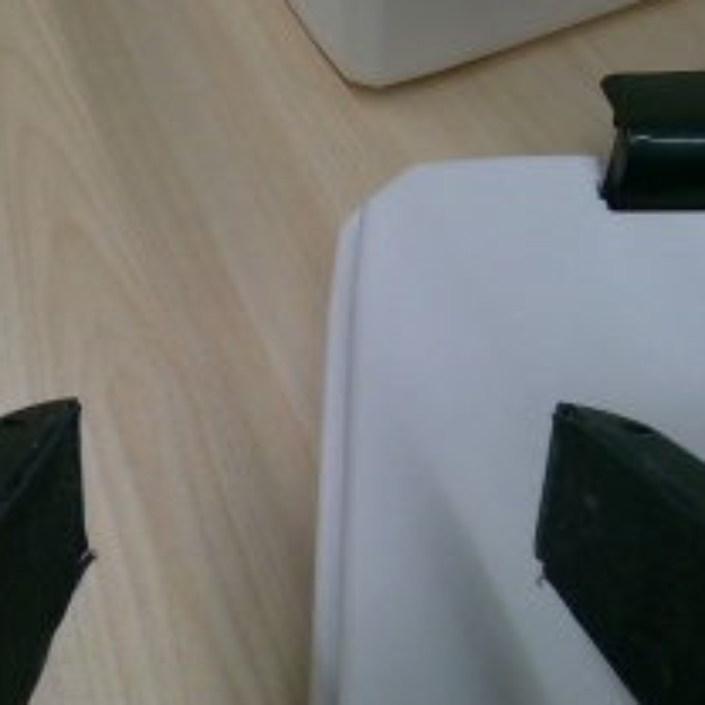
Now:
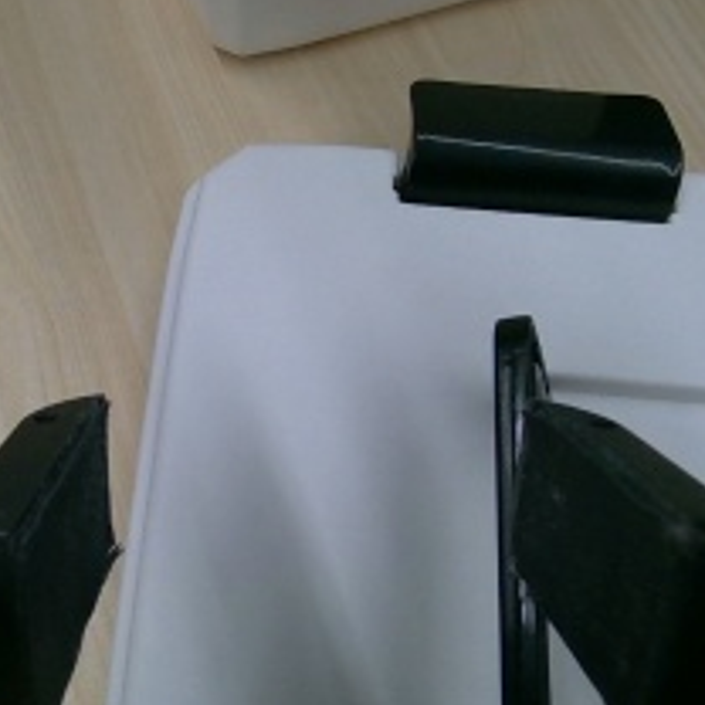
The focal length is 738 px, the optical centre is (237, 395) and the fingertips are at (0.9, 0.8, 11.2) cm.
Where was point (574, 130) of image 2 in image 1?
out of view
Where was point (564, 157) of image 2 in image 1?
out of view
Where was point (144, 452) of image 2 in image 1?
[328, 504]
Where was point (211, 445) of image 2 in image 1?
[399, 497]
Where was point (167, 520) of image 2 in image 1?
[364, 575]
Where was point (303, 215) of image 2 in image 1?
[491, 235]
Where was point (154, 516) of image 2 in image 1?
[349, 571]
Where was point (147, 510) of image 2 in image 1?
[340, 564]
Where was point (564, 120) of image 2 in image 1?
out of view
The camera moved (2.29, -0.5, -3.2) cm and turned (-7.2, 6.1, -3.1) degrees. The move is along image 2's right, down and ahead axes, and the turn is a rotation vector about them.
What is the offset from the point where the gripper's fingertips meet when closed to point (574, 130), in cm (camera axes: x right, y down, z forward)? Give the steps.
In image 1: out of view, so can't triangulate
Depth: about 18.5 cm
Right of the camera = (x - centre x) * depth / focal length = (574 - 237) * 18.5 / 738 = 8.4 cm
Down from the camera = (y - centre y) * depth / focal length = (130 - 395) * 18.5 / 738 = -6.6 cm
Offset = (right, down, depth) - fingertips = (8.4, -6.6, 18.5) - (0.9, 0.8, 11.2) = (7.5, -7.4, 7.3) cm
Between the fingers? no
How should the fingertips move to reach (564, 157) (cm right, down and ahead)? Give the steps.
In image 1: out of view, so can't triangulate
Depth: about 18.2 cm
Right of the camera = (x - centre x) * depth / focal length = (564 - 237) * 18.2 / 738 = 8.1 cm
Down from the camera = (y - centre y) * depth / focal length = (157 - 395) * 18.2 / 738 = -5.9 cm
Offset = (right, down, depth) - fingertips = (8.1, -5.9, 18.2) - (0.9, 0.8, 11.2) = (7.2, -6.7, 7.0) cm
Between the fingers? no
